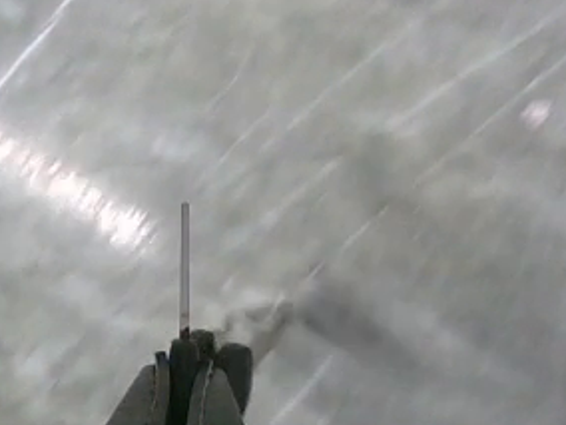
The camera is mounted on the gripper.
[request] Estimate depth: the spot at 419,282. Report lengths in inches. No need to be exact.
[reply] 8 in.
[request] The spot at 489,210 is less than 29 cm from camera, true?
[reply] Yes.
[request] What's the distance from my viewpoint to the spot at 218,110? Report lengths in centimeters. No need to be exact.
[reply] 21 cm.
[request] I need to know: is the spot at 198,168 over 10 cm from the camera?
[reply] Yes.
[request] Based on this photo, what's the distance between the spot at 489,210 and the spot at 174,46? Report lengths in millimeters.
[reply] 91 mm.
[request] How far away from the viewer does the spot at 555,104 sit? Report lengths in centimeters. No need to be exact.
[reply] 19 cm.
